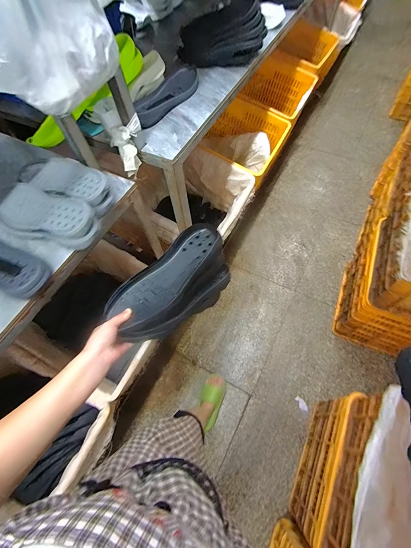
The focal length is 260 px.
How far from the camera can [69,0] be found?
0.413 metres

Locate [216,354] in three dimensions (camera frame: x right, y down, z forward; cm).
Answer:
(5.8, 42.0, 135.9)

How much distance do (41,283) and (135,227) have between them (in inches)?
45.68

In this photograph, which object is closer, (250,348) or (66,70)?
(66,70)

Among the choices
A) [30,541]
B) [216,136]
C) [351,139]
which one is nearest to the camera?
[30,541]

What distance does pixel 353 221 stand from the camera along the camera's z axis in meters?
1.706

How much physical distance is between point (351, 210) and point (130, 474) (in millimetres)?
1877

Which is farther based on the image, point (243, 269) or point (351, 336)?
point (243, 269)

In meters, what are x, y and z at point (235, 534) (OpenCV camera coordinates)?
(0.061, 0.531, 0.533)

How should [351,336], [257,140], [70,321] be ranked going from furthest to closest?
[257,140] → [351,336] → [70,321]

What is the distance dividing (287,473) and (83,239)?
1.216 metres

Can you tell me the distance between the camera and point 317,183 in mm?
1905

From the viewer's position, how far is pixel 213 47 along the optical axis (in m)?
0.848

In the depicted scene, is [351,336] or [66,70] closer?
[66,70]

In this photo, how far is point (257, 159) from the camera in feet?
4.940

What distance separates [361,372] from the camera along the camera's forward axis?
4.105ft

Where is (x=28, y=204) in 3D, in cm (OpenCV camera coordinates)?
(-41.1, -16.1, 60.7)

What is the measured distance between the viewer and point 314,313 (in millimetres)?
1420

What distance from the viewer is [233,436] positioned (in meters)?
1.181

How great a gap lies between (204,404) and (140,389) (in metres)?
0.345

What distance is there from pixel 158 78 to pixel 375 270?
105.5cm

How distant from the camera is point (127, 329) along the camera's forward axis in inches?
19.86

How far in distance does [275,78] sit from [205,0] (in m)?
0.633
